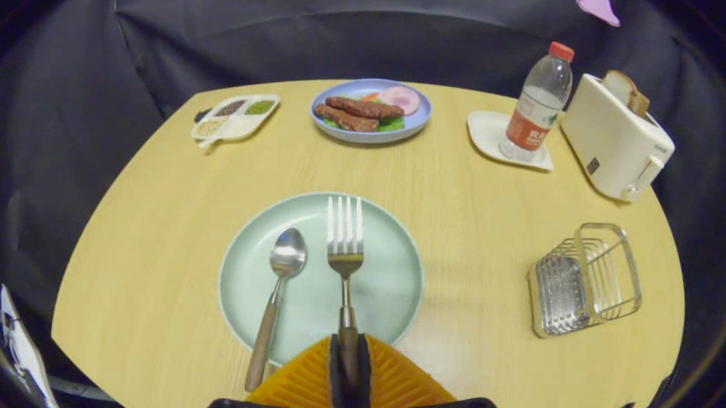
Please compute the straight-line distance between the spot at (x=511, y=385) and the spoon @ (x=280, y=283). No need to be exact. Reply in plain English.
The straight-line distance between the spot at (x=511, y=385) and the spoon @ (x=280, y=283) is 0.27 m.
From the pale green plate @ (x=386, y=292), how far is the spot at (x=533, y=379)? No need to be exact. Reply in plain English.
Measured in 3D, the distance from the pale green plate @ (x=386, y=292) to the spot at (x=533, y=379) is 0.20 m.
Compared with the table @ (x=478, y=200), is the spot at (x=243, y=307) farther from the camera?
no
When you look at this photo, can you tell me which of the two, the spot at (x=129, y=220) or the spoon @ (x=280, y=283), is positioned farther away from the camera that took it? Reply in plain English.
Checking the spot at (x=129, y=220) against the spoon @ (x=280, y=283), the farther from the camera turns out to be the spot at (x=129, y=220).
Let me check the distance from the table @ (x=478, y=200) to the spot at (x=552, y=353). No need to be exact. Reply in plain English.
The segment joining the table @ (x=478, y=200) and the spot at (x=552, y=353) has a length of 0.24 m.
The spot at (x=290, y=113) or the pale green plate @ (x=386, y=292): which one is farther away from the camera? Reply in plain English.
As for the spot at (x=290, y=113) and the pale green plate @ (x=386, y=292), the farther away is the spot at (x=290, y=113).
Which is farther out, the spot at (x=254, y=119) or the spot at (x=533, y=379)? Reply in plain English.
Between the spot at (x=254, y=119) and the spot at (x=533, y=379), the object deeper in the scene is the spot at (x=254, y=119).
If I'm looking through this camera, how far away is the spot at (x=511, y=385)? No need to be exact. Reply in plain English.
Judging by eye, the spot at (x=511, y=385) is 0.17 m from the camera.
